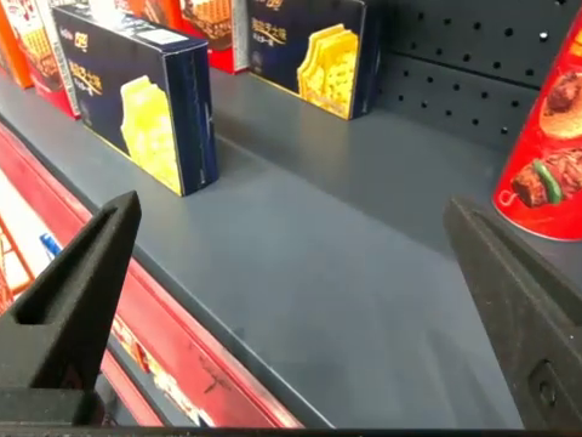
Where along the depth axis is the spot at (221, 160), counting from the camera? Answer in a sentence. -> Measured from the camera, the spot at (221, 160) is 0.32 m away.
Quick one: depth of the spot at (93, 248)? Answer in a sentence. -> From where the picture was taken, the spot at (93, 248) is about 0.09 m away.
How much greater is the camera distance to the spot at (67, 141) than to the spot at (176, 193)? Answer in a sentence. -> Relative to the spot at (176, 193), the spot at (67, 141) is further back by 0.06 m.
Need depth of the spot at (108, 38) from the camera. Answer in a sentence. -> As far as I can tell, the spot at (108, 38) is 0.26 m from the camera.
checking depth order, the spot at (228, 141) or the spot at (257, 181) nearer the camera? Answer in a sentence. -> Checking the spot at (228, 141) against the spot at (257, 181), the one with less depth is the spot at (257, 181).
